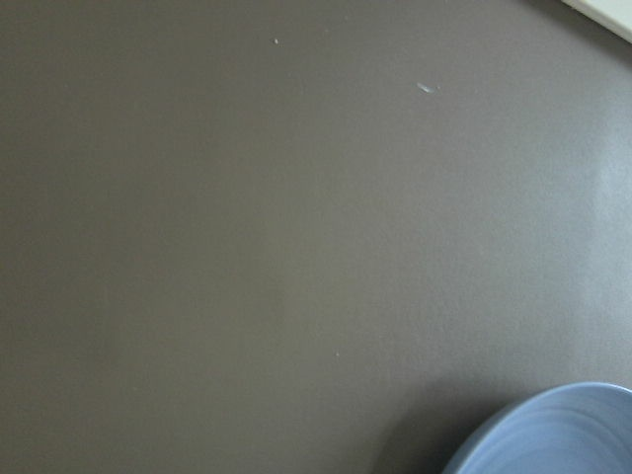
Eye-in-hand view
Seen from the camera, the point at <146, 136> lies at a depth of 8.3 in.
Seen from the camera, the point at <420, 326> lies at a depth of 10.1 in.
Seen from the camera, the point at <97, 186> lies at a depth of 8.0 in.
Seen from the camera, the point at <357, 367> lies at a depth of 9.5 in.
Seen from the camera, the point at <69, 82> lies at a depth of 7.9 in.
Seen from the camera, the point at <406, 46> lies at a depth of 10.4 in.
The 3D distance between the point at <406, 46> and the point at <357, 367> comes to 7.2 in.
